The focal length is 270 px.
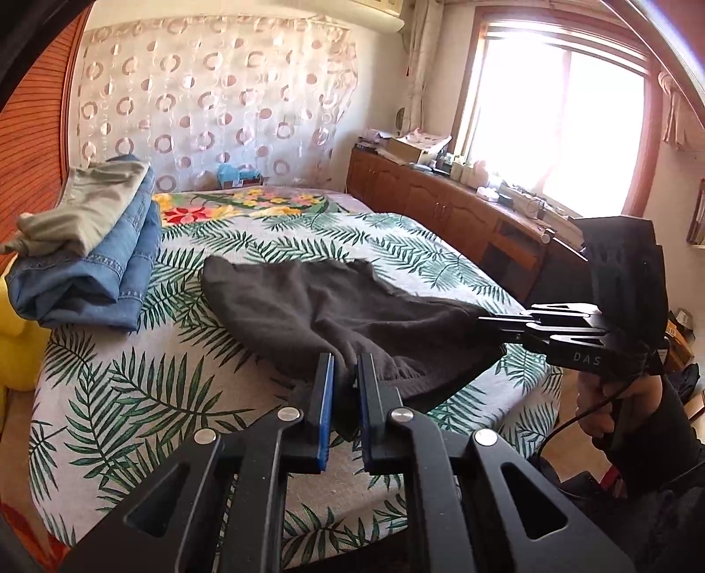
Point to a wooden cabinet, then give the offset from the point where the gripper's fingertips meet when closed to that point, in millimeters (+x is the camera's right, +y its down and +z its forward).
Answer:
[441,203], offset (571, -588, 1370)

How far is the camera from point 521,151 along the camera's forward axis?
1.35 meters

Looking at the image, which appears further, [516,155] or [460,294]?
[516,155]

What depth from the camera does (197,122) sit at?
54.37 inches

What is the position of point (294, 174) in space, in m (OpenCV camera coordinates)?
(-0.407, -0.950, 1.969)

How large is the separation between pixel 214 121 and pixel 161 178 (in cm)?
54.9

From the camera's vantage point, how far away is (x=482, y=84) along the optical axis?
1.33m

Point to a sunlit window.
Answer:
(555, 128)

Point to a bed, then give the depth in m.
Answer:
[146,397], 0.164 m

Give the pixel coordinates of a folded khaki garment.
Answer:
(88, 207)

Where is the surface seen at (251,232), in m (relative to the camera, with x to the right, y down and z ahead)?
(-0.149, -0.099, 0.405)

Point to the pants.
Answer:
(335, 309)

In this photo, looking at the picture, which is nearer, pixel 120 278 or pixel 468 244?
pixel 120 278

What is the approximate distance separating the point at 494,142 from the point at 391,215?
158.8cm

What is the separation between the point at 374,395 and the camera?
3.35 inches

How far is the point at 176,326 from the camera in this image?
230mm

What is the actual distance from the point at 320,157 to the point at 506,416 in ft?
7.12

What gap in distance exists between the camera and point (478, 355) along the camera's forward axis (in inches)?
6.92

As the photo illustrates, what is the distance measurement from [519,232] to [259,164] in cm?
178.0

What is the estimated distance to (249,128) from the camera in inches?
63.15

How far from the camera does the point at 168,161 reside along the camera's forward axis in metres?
1.44

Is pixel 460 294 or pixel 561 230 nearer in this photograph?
pixel 460 294
